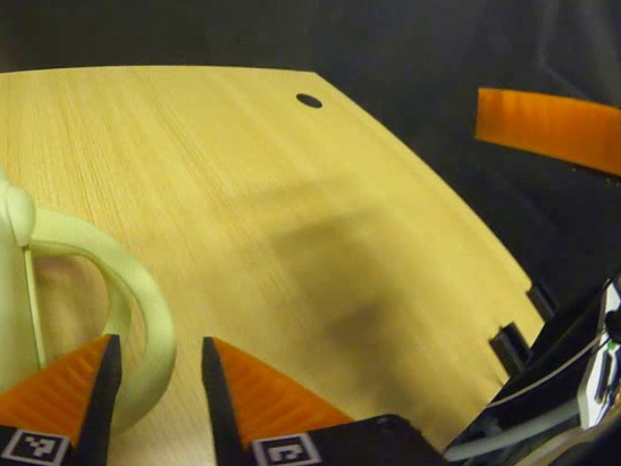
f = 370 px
**Looking at this photo, what's the depth of the point at (225, 194), in meters? Return JSON.**
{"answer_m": 0.447}

**Along the viewing direction, how far away is the point at (375, 21), in meters? Return JSON.**
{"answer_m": 0.604}

**Camera distance of the point at (441, 22), in meters? Return JSON.**
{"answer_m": 0.595}

**what is distance of the point at (335, 32) to the camera
Measure in meters. Return JSON.**
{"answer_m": 0.639}

**Give the 3D distance separating the point at (225, 194) and the point at (308, 41). Measure in meters. Return JSON.**
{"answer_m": 0.487}

